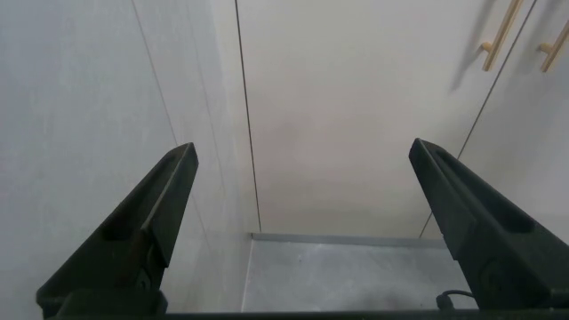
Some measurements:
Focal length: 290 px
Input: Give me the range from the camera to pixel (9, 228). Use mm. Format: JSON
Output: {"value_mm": 118}
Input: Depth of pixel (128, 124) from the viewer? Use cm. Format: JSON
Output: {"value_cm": 19.4}
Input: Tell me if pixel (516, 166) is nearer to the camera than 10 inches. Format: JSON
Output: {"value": false}
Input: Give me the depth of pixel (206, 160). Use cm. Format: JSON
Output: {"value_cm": 36.5}
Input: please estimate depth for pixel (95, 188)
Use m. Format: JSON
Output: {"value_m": 0.166}
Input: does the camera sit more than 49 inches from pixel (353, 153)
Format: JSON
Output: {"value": false}
